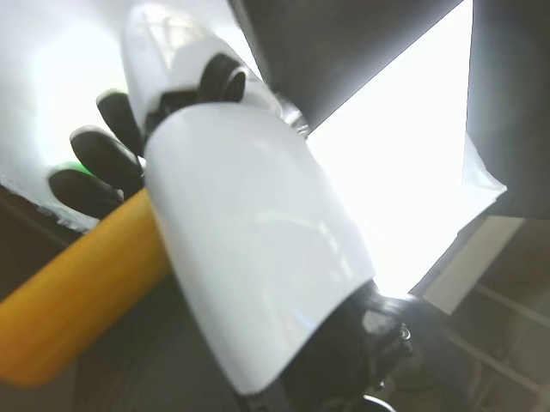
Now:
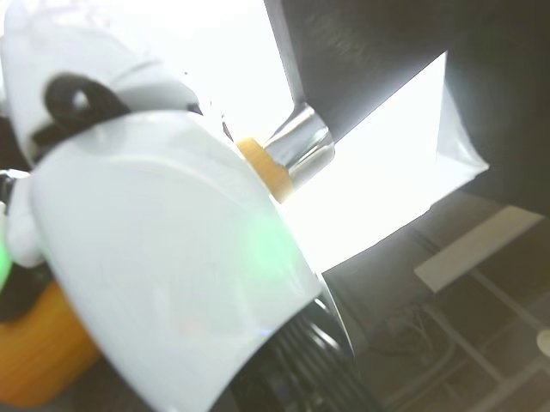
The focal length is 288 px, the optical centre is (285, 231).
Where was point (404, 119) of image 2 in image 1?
[438, 160]
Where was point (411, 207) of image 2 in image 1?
[445, 239]
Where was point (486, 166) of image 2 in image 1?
[505, 188]
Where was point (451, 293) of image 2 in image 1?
[462, 312]
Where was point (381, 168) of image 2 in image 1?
[421, 208]
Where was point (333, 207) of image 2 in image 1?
[382, 255]
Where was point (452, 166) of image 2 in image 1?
[475, 193]
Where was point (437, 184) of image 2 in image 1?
[465, 212]
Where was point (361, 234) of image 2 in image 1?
[406, 275]
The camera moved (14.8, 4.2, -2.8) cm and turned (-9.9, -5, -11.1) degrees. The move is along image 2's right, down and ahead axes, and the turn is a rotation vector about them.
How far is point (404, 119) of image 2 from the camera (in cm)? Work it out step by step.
Same point in image 1: (438, 160)
Lens distortion: small
Without the rotation = (438, 160) rotated by (9.9, 5, 11.1) degrees = (499, 137)
Shift in x = 499 − 404 = 95 px
Pixels from centre = 499 − 285 = 214 px
Depth = (focal length × move right − pixels from centre × move ahead) / shift = (288 × 14.8 − 214 × (-2.8)) / 95 = (4262.4 − (-599.2)) / 95 = 4861.6 / 95 = 51.2 cm
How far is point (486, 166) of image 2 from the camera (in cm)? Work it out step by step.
Same point in image 1: (505, 188)
Lens distortion: too large to triangulate
Estimated depth ≈ 62.7 cm
